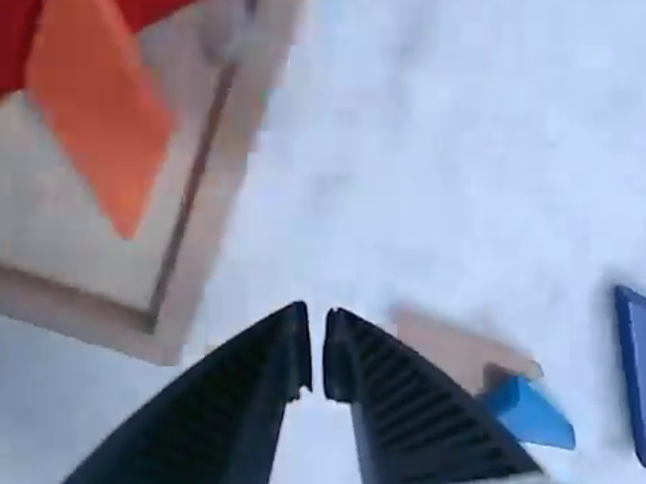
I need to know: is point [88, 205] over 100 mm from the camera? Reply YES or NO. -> YES
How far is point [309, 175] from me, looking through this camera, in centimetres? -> 15.8 cm
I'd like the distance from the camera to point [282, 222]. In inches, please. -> 6.5 in
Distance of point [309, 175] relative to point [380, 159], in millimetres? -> 19 mm
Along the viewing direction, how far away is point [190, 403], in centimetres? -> 10.0 cm
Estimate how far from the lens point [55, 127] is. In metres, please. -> 0.154 m
